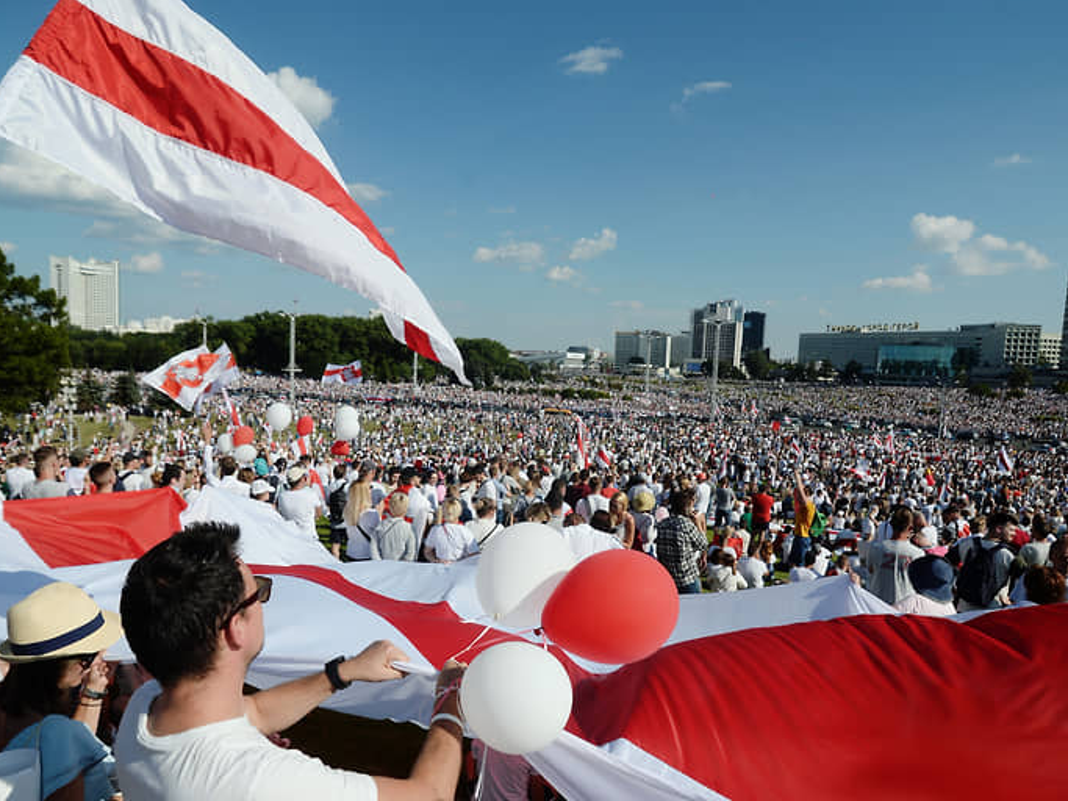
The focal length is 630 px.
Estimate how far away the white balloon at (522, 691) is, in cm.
164.6
